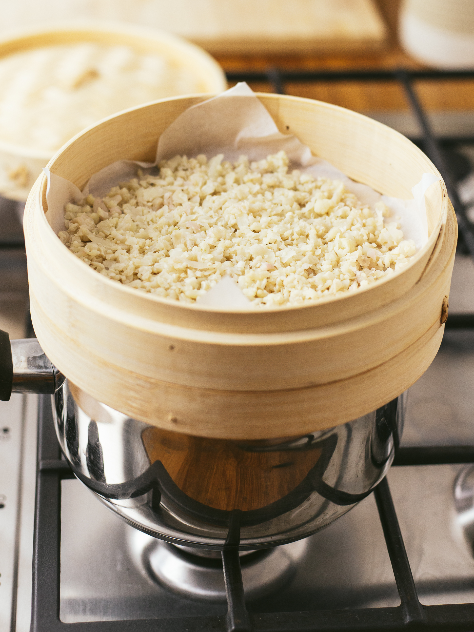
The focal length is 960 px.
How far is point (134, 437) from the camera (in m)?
0.54
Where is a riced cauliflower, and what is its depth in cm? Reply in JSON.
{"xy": [236, 232], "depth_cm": 59.6}
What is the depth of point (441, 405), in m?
0.76
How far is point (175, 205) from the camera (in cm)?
61.9
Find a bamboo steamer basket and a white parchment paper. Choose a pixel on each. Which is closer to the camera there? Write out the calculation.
Bamboo steamer basket: at (242, 344), depth ≈ 48.1 cm
White parchment paper: at (234, 140), depth ≈ 65.1 cm
Compare the depths: 48.1 < 65.1
Closer to the camera: bamboo steamer basket
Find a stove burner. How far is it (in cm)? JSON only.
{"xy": [209, 567], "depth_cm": 64.9}
